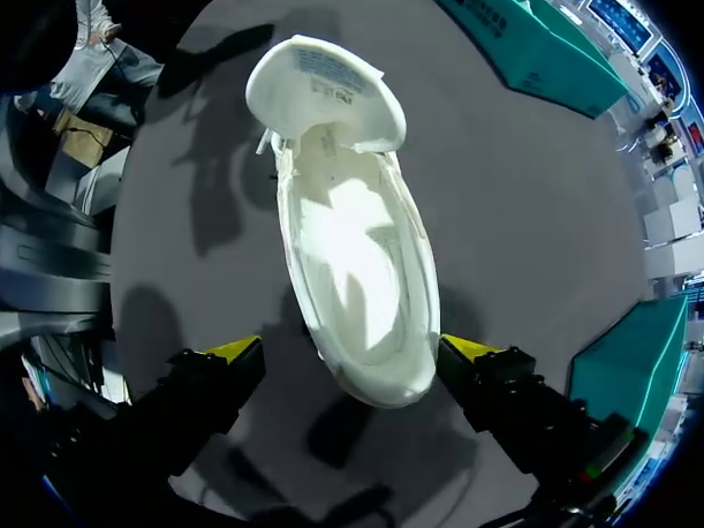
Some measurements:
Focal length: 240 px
<question>From this vantage point, how far off is the surface at (247, 435)? I need it in cm. Return JSON.</question>
<answer>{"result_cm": 19.8}</answer>
<question>From this vantage point, how far off is the surface at (482, 301)? I need it in cm. Return JSON.</question>
<answer>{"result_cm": 21.5}</answer>
<question>From this vantage point, how far off is the surface at (311, 408)? I need it in cm. Return JSON.</question>
<answer>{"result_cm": 20.4}</answer>
